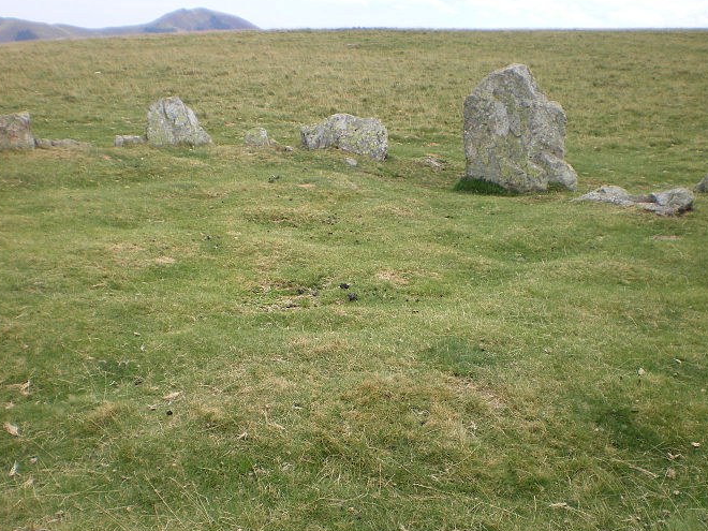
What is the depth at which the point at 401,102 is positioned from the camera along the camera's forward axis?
33.8 meters

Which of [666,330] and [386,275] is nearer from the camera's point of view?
[666,330]

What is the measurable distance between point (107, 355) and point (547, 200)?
13.8 metres

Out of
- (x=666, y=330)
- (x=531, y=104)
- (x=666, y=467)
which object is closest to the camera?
(x=666, y=467)

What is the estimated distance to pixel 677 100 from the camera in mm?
34432

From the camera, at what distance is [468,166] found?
61.5 ft

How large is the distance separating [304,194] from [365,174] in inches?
145

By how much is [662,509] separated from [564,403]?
169 centimetres

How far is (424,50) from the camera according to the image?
5072cm

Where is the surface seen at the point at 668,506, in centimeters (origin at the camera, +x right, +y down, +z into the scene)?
(307, 236, 548)

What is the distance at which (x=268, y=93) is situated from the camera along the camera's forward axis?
34449mm

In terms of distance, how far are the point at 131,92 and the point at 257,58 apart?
1558cm

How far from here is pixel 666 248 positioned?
12711 mm

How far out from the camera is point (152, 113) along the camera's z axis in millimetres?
20854

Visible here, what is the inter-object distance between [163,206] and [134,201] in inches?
36.0

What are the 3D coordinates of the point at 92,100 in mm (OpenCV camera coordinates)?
(-14514, -9168, 30167)

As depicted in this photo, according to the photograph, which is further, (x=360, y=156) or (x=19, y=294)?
(x=360, y=156)

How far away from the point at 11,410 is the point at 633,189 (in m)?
19.5

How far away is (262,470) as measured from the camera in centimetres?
569

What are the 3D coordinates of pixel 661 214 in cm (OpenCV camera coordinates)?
(800, -133, 1484)

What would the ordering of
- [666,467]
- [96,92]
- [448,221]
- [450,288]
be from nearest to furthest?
[666,467], [450,288], [448,221], [96,92]

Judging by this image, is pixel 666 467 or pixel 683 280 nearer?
pixel 666 467

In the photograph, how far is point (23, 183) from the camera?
16.0 meters
